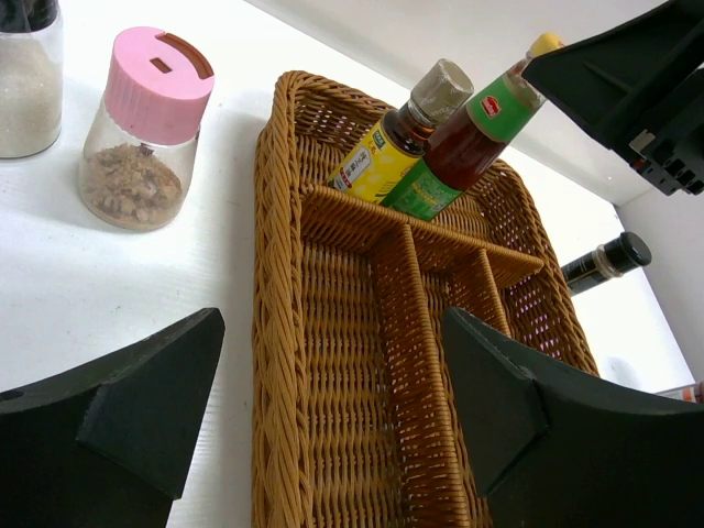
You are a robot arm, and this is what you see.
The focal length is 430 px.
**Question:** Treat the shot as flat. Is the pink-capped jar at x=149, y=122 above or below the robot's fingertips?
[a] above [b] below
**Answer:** a

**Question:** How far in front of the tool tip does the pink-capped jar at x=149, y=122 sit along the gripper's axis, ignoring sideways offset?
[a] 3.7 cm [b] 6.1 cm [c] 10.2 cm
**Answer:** c

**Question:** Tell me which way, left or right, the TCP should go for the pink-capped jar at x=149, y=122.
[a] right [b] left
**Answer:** b

